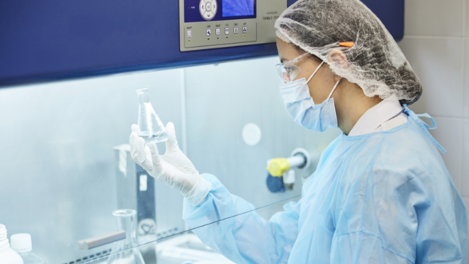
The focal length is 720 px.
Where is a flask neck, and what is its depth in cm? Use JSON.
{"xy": [127, 226], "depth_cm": 141.5}
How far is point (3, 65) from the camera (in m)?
1.070
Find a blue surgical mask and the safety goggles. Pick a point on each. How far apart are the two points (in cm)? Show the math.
Blue surgical mask: pixel (307, 105), depth ≈ 133.8 cm
Safety goggles: pixel (296, 70), depth ≈ 132.4 cm
Offset across the image ≈ 6.8 cm
Depth offset = 133.8 - 132.4 = 1.4 cm
Straight-line distance = √(offset across the image² + depth offset²) = √(6.8² + 1.4²) = 6.9 cm
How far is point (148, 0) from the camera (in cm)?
119.4
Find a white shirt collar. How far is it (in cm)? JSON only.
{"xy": [377, 116], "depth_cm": 130.2}
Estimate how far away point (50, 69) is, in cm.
111.4
